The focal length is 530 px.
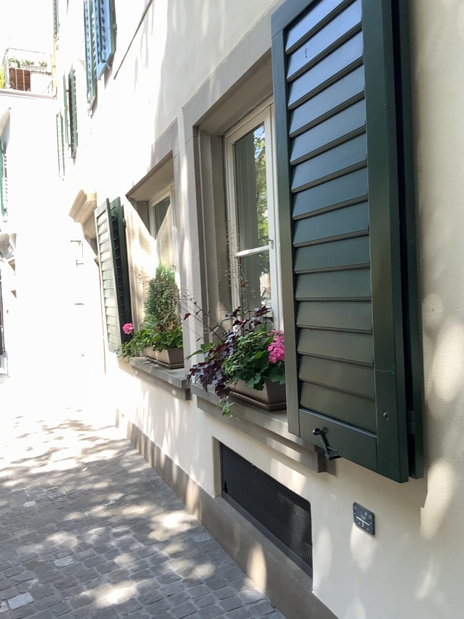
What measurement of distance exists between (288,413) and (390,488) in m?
0.48

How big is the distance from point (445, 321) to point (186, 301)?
84.5 inches

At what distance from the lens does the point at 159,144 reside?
370 centimetres

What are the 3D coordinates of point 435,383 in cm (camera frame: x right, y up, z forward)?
(54, -20, 142)

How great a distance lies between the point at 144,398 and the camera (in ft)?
15.9

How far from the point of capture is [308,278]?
1.80m

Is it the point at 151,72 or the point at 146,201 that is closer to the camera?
the point at 151,72

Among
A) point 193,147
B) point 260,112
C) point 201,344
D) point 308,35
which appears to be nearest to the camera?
point 308,35

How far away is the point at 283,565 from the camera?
7.63 ft

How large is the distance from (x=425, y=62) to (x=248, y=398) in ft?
4.75

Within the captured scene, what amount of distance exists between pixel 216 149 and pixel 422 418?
7.18ft

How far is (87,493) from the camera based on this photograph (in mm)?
4001

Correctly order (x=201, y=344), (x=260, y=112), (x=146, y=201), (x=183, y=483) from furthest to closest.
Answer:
(x=146, y=201) > (x=183, y=483) > (x=201, y=344) > (x=260, y=112)

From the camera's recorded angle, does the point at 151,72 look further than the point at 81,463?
No

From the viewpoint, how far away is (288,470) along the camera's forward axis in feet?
7.34

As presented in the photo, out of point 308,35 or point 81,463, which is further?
point 81,463

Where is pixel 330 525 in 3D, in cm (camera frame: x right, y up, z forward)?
(36, -80, 196)

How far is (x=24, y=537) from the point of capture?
10.9ft

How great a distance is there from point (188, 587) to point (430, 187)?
2198 mm

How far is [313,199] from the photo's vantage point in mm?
1750

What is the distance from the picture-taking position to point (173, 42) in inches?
132

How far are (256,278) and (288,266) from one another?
1.17 meters

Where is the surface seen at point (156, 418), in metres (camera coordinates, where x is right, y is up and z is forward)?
(-0.61, -0.88, 4.31)
